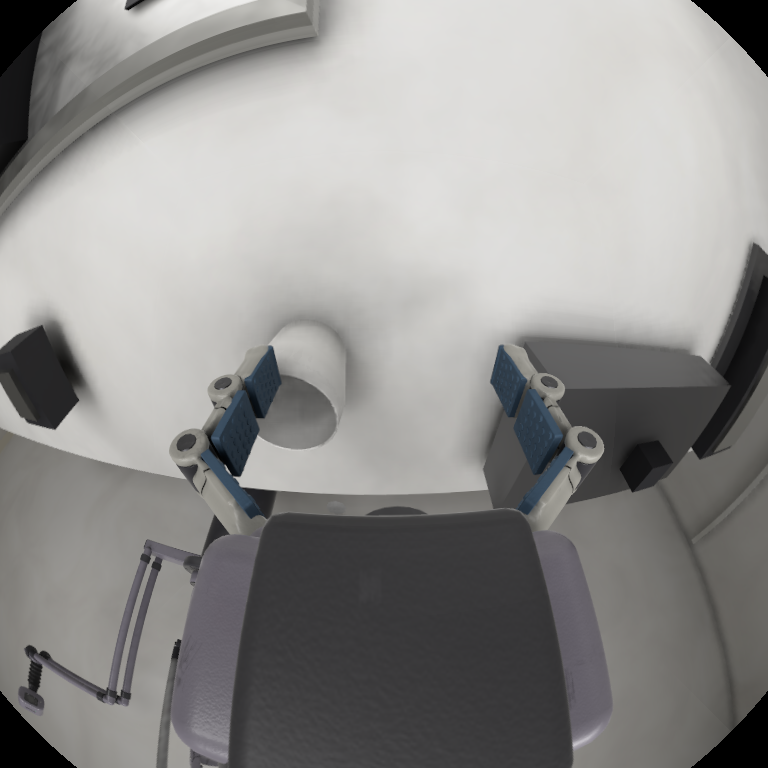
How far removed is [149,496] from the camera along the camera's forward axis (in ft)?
2.679

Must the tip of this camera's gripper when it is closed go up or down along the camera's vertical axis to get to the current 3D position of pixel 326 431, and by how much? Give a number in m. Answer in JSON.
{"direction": "down", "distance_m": 0.043}

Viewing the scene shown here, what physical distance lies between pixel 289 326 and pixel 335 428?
8.5 cm

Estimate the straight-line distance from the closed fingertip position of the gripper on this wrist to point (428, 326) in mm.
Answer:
94

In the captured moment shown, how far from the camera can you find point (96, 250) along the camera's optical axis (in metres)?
0.160

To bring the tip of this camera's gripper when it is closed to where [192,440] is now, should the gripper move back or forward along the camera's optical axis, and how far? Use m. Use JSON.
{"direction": "back", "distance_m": 0.058}

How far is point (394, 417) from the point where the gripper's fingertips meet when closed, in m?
0.145

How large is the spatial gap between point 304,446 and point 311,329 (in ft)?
0.267

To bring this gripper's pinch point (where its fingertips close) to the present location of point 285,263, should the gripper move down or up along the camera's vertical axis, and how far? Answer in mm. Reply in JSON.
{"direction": "up", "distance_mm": 75}

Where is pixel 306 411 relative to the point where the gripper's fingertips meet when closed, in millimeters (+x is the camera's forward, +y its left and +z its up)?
(85, 61, -32)

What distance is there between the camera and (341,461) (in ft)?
1.047

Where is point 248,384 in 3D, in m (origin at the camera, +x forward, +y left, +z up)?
(0.112, 0.055, 0.000)

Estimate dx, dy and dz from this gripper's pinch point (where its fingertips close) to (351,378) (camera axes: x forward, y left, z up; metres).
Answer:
(0.111, 0.029, -0.006)

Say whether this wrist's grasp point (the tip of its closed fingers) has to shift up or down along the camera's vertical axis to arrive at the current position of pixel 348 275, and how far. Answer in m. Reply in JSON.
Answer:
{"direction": "up", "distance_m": 0.066}

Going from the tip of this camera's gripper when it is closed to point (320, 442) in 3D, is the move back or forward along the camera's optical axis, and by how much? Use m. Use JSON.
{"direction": "forward", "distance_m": 0.053}

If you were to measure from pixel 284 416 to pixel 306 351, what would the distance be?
67 mm

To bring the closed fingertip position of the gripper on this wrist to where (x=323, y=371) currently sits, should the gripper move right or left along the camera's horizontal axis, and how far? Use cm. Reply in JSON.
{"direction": "left", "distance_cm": 3.7}

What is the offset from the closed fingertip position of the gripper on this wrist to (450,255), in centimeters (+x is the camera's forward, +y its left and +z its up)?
(4.8, -4.5, 7.8)

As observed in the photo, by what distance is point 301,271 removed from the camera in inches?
7.63

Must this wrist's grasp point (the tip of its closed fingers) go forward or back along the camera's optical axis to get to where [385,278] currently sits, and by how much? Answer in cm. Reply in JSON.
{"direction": "forward", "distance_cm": 5.9}
